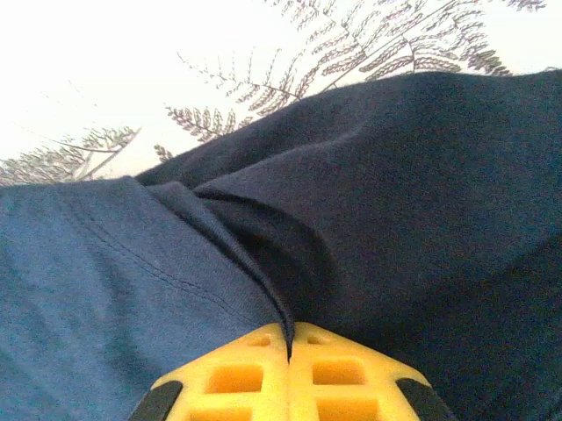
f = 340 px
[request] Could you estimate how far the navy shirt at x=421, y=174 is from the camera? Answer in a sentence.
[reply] The camera is separated from the navy shirt at x=421, y=174 by 9.1 cm.
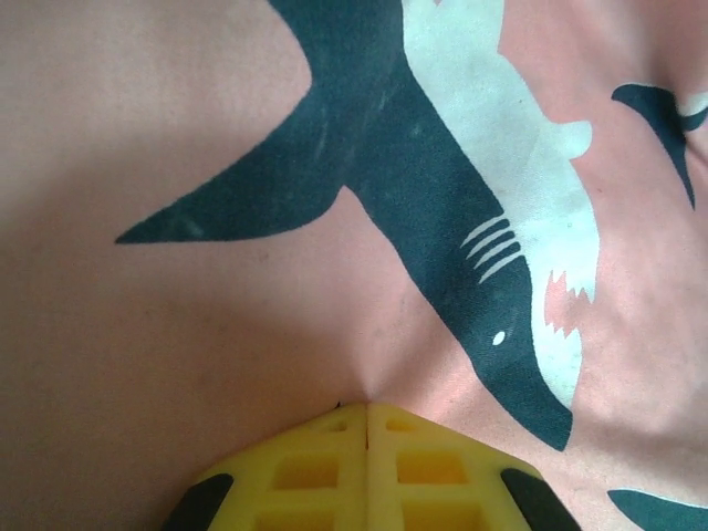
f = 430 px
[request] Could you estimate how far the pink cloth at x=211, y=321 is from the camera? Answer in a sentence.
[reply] The camera is separated from the pink cloth at x=211, y=321 by 7.5 cm.
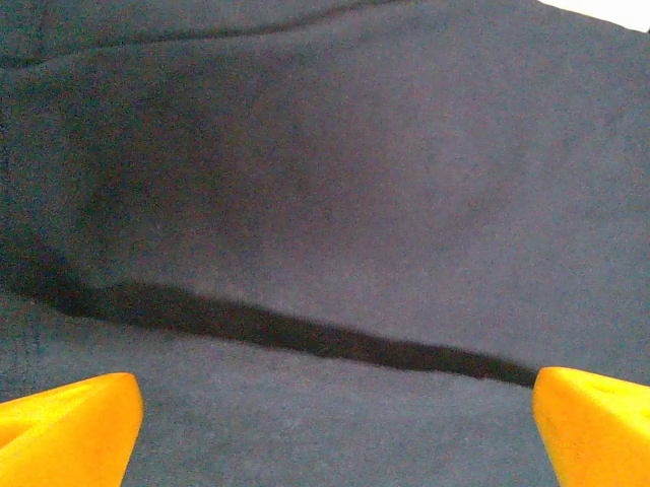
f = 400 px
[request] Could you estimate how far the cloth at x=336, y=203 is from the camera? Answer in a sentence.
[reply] The camera is separated from the cloth at x=336, y=203 by 19.0 cm.
